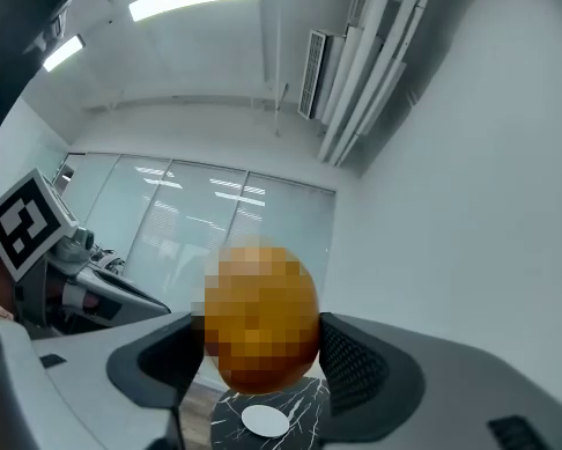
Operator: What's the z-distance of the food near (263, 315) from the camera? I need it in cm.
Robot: 7
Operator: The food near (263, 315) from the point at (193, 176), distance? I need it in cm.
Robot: 225
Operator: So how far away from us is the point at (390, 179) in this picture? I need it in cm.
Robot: 140
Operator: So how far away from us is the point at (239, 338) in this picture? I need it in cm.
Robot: 6
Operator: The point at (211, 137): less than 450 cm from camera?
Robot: Yep
